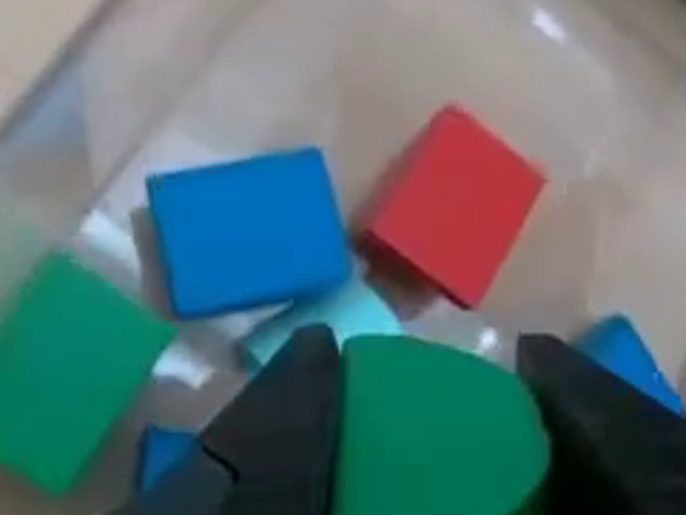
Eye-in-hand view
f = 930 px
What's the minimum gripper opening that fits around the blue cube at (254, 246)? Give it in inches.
The blue cube at (254, 246): about 1.5 inches.
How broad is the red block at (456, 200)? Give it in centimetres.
My estimate is 3.0 centimetres.
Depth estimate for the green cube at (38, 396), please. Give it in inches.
Somewhere near 6.8 inches.
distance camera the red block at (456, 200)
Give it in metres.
Depth: 0.210 metres.
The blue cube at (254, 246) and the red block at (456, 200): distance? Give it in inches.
Around 1.9 inches, point to point.
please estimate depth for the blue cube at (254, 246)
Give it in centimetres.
19.2 centimetres or so.
